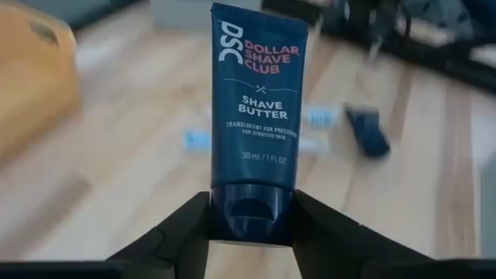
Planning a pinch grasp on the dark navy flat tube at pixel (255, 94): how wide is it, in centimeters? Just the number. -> 3.1
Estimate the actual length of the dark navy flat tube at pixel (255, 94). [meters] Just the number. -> 0.077
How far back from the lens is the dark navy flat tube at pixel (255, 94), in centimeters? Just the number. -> 9.6
